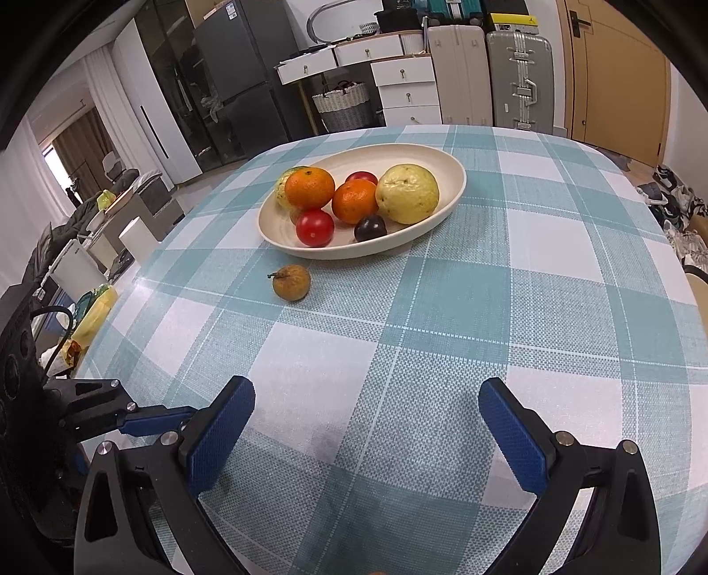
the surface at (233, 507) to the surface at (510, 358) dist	187 mm
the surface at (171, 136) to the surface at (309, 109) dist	1923 mm
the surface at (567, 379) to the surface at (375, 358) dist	117 mm
